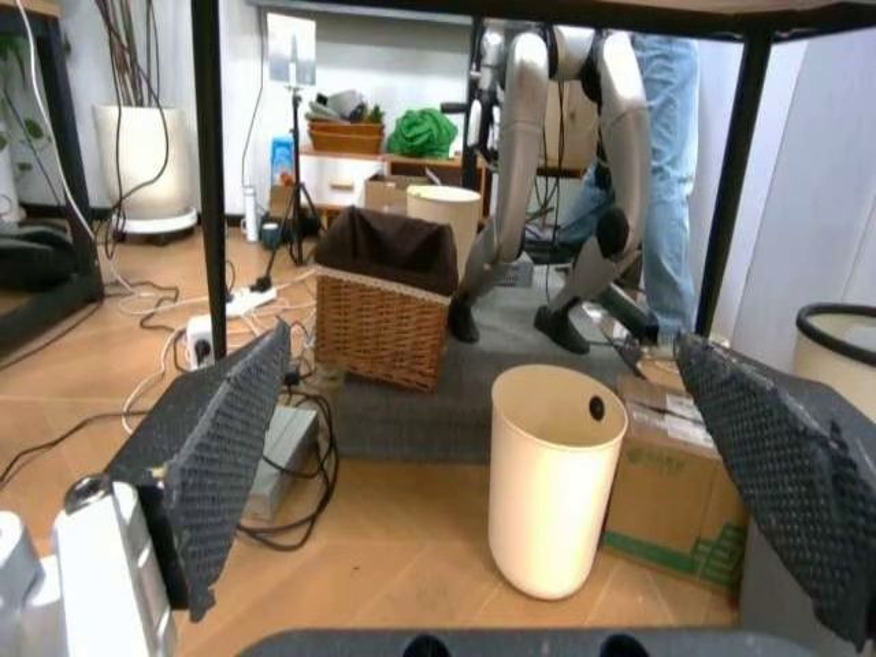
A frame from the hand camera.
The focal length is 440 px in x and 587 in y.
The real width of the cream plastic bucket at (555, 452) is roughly 0.194m.
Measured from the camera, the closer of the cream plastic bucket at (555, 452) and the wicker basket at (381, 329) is the cream plastic bucket.
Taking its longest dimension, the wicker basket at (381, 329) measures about 0.291m.
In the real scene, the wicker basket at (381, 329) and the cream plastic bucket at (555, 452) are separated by 0.490m, point to point.
